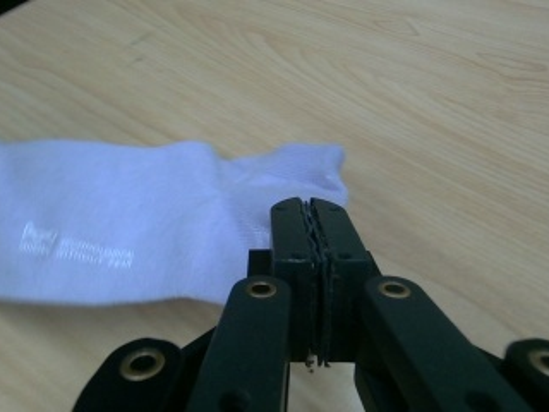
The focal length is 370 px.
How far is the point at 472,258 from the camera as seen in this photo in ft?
0.476

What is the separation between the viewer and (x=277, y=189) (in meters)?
0.132

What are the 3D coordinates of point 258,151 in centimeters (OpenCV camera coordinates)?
(-0.8, -2.8, 19.1)

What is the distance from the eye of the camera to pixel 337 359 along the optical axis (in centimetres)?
7.8

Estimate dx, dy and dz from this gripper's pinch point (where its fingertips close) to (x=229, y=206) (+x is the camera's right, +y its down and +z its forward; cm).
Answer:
(-2.4, -0.6, 1.5)

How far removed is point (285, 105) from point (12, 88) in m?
0.192

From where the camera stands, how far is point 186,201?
0.455 feet

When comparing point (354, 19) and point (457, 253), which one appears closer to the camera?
point (457, 253)

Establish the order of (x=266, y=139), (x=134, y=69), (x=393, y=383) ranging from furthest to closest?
(x=134, y=69) → (x=266, y=139) → (x=393, y=383)

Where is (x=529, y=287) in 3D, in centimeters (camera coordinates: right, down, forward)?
(9.3, 3.0, 13.6)

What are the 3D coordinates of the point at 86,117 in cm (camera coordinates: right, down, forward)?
(-11.3, -5.3, 22.3)

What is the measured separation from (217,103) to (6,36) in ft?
0.700

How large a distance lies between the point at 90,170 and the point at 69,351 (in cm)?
7.3

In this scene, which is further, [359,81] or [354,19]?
[354,19]

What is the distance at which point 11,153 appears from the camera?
0.524 feet

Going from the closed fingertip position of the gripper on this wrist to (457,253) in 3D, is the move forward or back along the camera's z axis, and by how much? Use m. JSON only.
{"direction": "forward", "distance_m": 0.034}

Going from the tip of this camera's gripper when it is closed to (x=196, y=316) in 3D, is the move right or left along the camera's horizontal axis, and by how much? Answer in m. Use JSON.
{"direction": "left", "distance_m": 0.038}

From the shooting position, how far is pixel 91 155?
0.165m

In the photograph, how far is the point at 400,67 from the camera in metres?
0.216

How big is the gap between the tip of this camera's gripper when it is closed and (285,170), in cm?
3.4

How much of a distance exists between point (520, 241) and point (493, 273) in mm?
20

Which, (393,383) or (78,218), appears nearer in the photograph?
(393,383)

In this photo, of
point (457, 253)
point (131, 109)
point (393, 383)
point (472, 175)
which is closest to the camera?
point (393, 383)

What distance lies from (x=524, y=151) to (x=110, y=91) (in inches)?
9.20

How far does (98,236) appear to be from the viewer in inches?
5.26

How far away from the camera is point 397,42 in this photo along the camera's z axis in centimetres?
23.1
